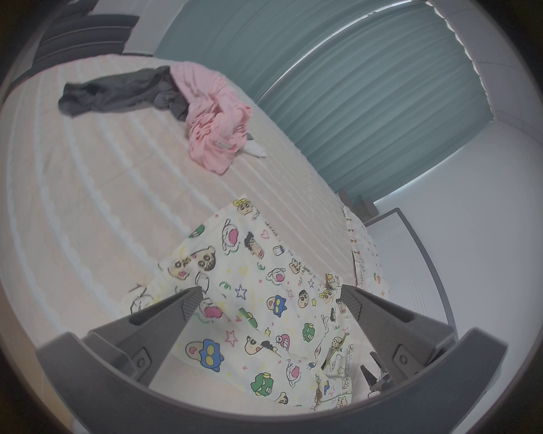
Measured from the camera, point (361,182) is 1.459 meters away.
Taking depth into account, point (231,99) and point (172,140) are 0.185 meters apart.
The estimated distance from point (141,260) to point (361,182) is 1.824 meters.
Of point (231,99) and point (150,153), the camera is farther from point (231,99).
